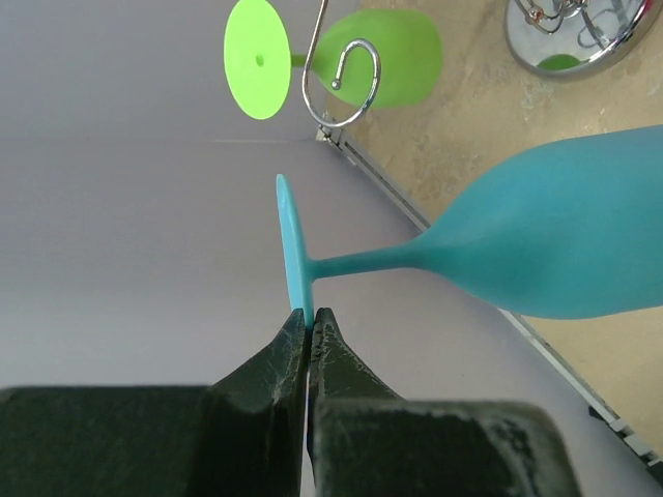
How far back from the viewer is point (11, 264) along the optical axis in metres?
0.39

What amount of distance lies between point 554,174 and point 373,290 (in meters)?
0.40

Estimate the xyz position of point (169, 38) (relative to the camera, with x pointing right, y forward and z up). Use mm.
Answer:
(-226, 537, 287)

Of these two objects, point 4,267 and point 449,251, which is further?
point 4,267

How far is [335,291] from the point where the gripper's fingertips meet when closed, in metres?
0.37

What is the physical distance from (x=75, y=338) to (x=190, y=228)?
19.2 centimetres

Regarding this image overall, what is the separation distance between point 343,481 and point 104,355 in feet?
1.30

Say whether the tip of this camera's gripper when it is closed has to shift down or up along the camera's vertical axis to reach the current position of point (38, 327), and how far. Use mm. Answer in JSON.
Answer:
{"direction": "down", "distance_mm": 43}

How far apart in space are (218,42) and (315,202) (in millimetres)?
270

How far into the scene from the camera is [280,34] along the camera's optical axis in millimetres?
249

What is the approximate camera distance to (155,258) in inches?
18.00

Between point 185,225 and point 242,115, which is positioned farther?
point 242,115

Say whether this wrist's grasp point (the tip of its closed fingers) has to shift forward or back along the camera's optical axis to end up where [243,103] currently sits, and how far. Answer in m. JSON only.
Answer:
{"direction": "forward", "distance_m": 0.141}

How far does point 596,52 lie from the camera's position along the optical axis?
0.39 m

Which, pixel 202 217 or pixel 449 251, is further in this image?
pixel 202 217

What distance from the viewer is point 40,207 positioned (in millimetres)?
454

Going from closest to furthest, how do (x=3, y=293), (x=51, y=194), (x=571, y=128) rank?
(x=3, y=293) → (x=571, y=128) → (x=51, y=194)

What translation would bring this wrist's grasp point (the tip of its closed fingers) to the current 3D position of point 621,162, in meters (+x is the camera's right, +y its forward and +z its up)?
(0.115, 0.002, 0.059)

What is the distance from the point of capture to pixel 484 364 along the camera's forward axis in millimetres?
505

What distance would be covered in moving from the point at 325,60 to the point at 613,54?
290 mm

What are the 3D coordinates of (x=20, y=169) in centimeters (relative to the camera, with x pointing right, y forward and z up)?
(-38.4, 48.3, 10.0)

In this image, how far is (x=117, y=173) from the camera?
53.9cm

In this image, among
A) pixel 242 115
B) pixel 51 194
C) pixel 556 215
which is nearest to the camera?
pixel 556 215

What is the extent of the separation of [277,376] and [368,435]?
5.8cm

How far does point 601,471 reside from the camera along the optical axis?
0.45 meters

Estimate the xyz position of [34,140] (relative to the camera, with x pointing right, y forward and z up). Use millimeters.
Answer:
(-400, 526, 148)

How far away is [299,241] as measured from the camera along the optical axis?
142 mm
